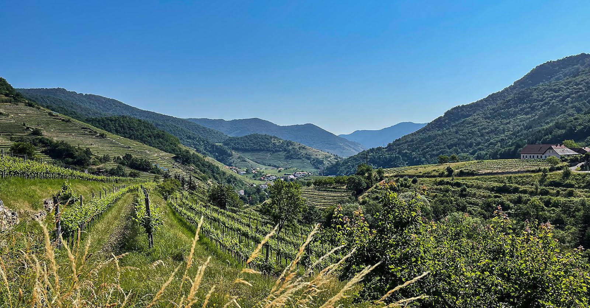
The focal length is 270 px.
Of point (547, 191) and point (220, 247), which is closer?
point (220, 247)

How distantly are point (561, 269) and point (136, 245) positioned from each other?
14.5m

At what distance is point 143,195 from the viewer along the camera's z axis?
2753cm

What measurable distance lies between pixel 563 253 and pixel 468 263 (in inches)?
98.5

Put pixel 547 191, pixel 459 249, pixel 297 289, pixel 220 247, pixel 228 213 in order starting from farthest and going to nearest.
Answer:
pixel 547 191 > pixel 228 213 > pixel 220 247 > pixel 459 249 > pixel 297 289

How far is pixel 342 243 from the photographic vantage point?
7129mm

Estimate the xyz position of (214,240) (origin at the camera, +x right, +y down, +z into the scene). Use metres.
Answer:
(-5.81, 6.19, 19.39)

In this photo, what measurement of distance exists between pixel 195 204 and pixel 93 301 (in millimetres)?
42629

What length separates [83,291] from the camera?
132 inches

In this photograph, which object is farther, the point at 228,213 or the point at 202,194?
the point at 202,194

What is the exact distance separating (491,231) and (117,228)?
17.2m

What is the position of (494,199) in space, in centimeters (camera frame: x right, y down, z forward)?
(4550, 1025, 6156)

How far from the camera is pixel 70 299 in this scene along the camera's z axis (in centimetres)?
203

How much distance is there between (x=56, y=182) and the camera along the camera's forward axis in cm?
2392

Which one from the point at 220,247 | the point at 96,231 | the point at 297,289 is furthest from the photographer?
the point at 220,247

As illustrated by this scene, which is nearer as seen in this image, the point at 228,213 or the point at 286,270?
the point at 286,270

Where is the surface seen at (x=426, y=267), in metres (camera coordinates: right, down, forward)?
(3.11, 2.68, 6.39)

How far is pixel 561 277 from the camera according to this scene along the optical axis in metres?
6.54

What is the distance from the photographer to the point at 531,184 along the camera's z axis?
2616 inches

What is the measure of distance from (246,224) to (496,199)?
2230 inches

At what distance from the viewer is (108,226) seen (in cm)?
1524

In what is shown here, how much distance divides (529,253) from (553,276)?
771 millimetres

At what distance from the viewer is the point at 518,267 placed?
676cm
